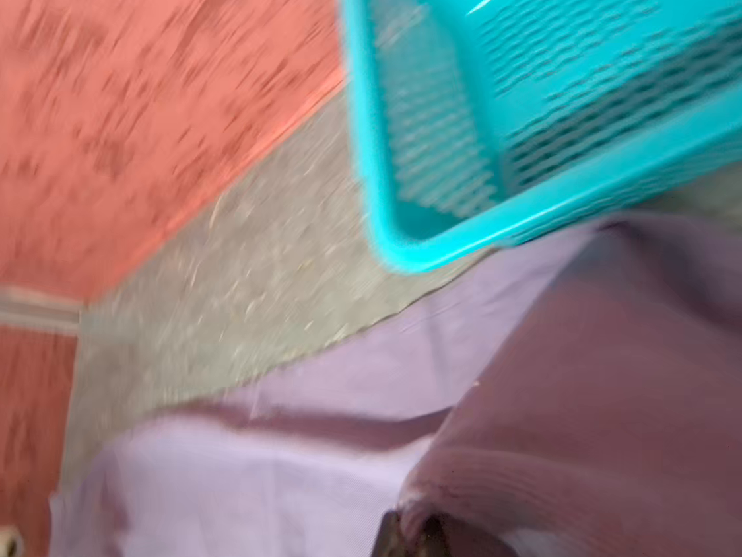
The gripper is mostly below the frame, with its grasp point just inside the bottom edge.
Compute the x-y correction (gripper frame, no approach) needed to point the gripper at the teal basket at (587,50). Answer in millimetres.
It's 120 millimetres right and 86 millimetres up in the gripper's frame.
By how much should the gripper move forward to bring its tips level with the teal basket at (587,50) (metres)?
That'd be 0.248 metres.
